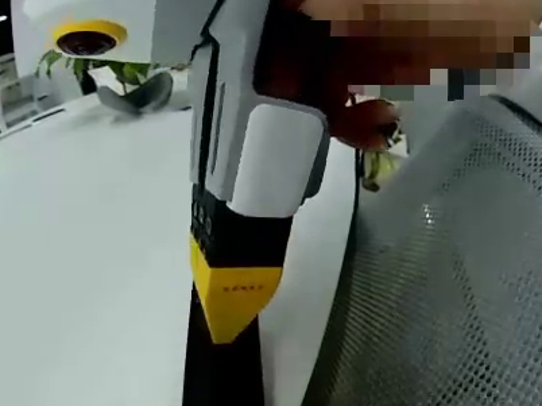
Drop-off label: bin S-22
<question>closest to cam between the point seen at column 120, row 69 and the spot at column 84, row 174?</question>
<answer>spot at column 84, row 174</answer>
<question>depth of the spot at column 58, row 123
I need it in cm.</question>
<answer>59.4</answer>
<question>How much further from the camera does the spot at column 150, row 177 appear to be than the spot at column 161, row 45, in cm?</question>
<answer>20.6</answer>
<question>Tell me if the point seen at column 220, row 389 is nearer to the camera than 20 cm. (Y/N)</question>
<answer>Y</answer>
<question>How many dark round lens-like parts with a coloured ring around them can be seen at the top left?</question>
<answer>Just one</answer>
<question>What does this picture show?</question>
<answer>A grey and white device with a black and yellow tip is held over a white table, with grey mesh on the right and green leaves in the background.</answer>
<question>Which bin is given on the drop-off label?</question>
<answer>Bin S-22</answer>
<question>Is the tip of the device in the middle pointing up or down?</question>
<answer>It is pointing down.</answer>
